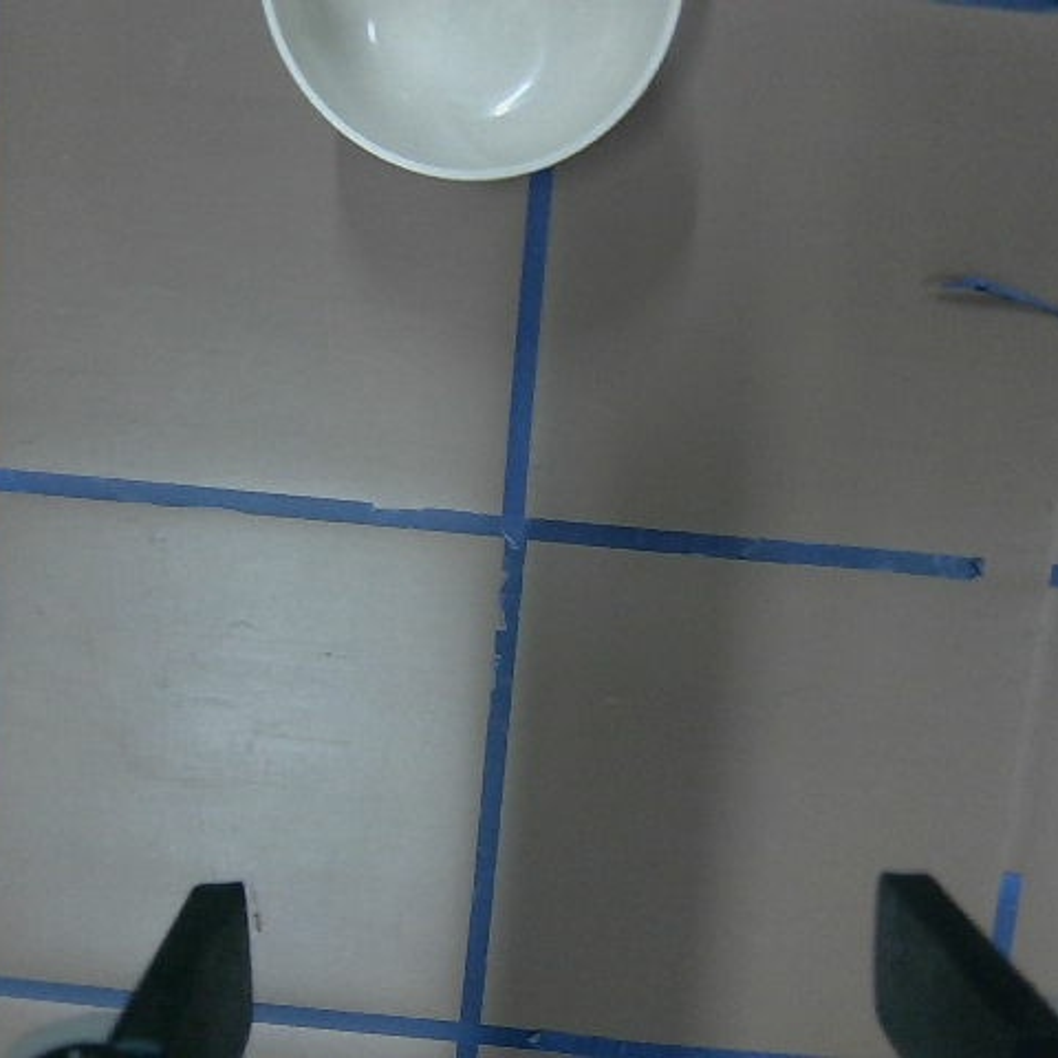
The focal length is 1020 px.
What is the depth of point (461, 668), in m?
0.461
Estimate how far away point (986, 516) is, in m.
0.447
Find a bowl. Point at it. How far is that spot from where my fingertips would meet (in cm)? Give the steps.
Where the fingertips would meet: pixel (554, 899), depth: about 16.0 cm
Bowl: pixel (457, 89), depth: about 42.5 cm
Ahead = object depth - fingertip depth = 42.5 - 16.0 = 26.5 cm
Right of the fingertips: about -2.0 cm
Down from the fingertips: about -24.2 cm
Distance = sqrt(ahead^2 + right^2 + down^2) = sqrt(26.5^2 + (-2.0)^2 + (-24.2)^2) = 35.9 cm
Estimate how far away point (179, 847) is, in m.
0.472
